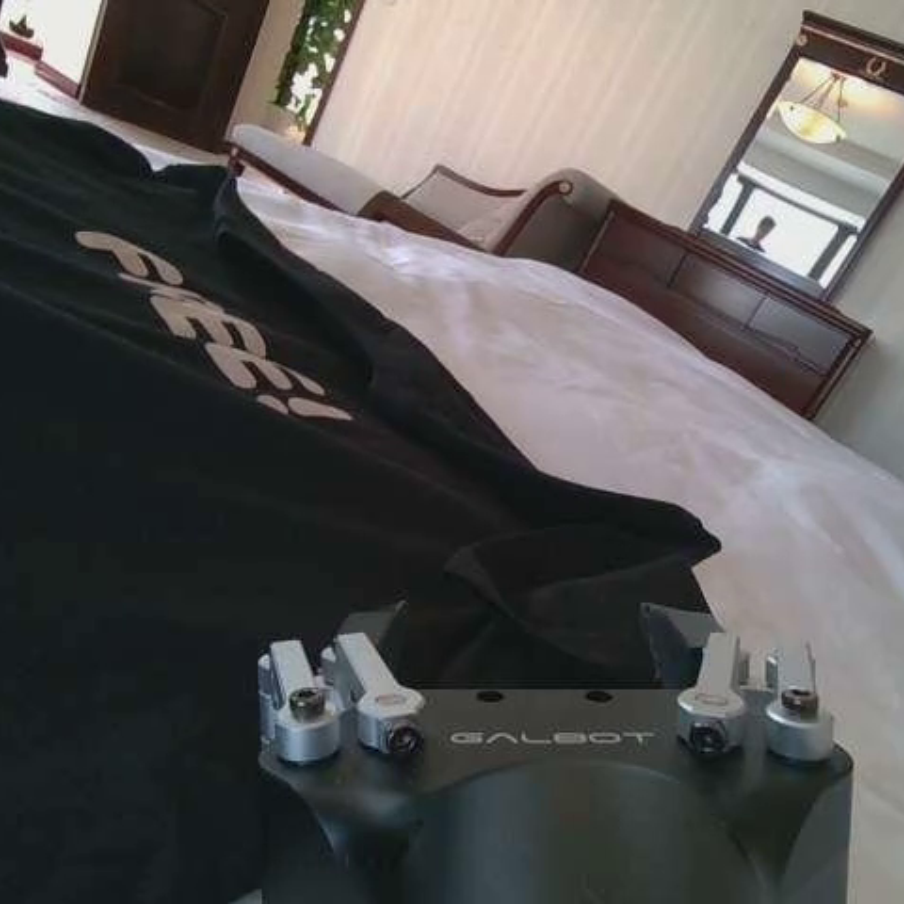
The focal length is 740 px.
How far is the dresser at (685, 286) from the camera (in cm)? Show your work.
Real size ≈ 113.5 cm
Opposite edges: (597, 236), (842, 376)
Size in the image = √((842 − 597)² + (376 − 236)²) = 282 px
Distance = focal length × real size ÷ size in the image = 740 × 113.5 ÷ 282 = 297.8 cm
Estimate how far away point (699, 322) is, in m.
2.96
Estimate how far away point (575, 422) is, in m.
0.56
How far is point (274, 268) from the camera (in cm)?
45.9
